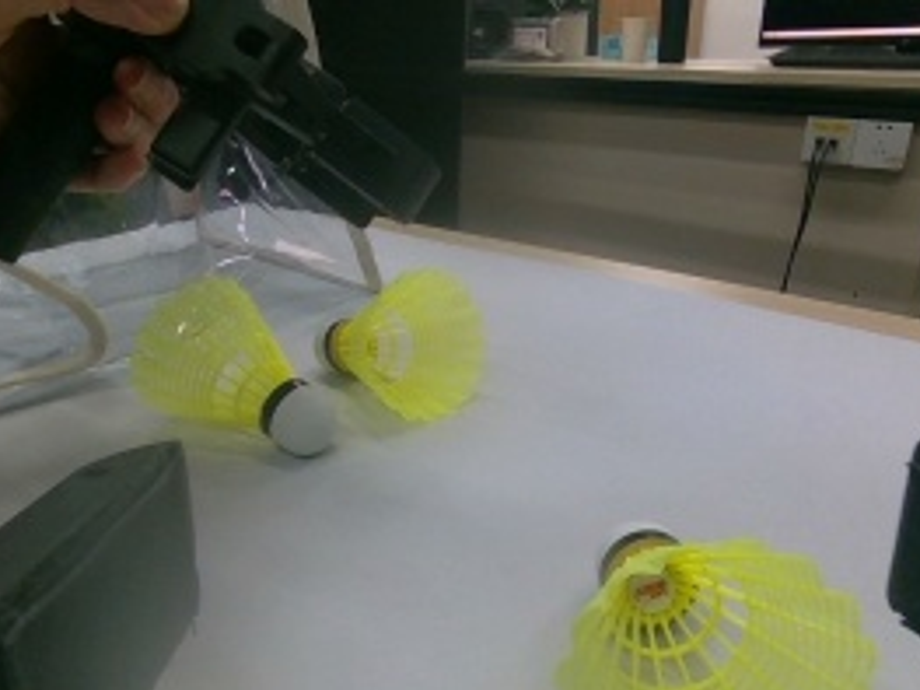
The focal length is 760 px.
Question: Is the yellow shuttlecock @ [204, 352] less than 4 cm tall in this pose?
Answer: no

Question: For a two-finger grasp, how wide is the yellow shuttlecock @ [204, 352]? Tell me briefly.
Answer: About 4.7 cm.

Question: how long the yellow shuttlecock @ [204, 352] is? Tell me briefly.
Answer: Roughly 6.7 cm.

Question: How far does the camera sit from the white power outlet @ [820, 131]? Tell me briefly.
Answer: About 134.6 cm from the camera.

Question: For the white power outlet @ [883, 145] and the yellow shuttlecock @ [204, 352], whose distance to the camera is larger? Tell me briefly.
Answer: The white power outlet, I'd say.

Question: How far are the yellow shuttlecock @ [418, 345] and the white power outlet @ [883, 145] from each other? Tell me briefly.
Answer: About 127.5 cm apart.

